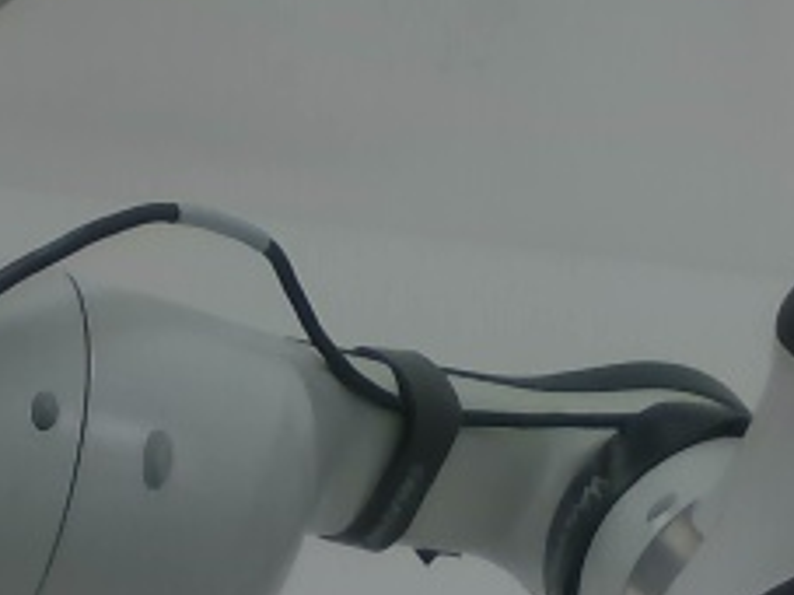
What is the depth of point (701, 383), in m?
0.755
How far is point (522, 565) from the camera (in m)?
0.729
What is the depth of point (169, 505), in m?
0.530
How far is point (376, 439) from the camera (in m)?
0.678
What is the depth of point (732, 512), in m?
0.644
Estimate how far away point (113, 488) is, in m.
0.523
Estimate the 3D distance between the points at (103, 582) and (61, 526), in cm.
1.8
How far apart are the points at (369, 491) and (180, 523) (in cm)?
16.2
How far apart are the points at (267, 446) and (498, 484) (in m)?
0.179
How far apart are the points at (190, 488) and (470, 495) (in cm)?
19.4
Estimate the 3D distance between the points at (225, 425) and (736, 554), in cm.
18.2
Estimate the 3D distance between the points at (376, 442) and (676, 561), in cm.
10.1
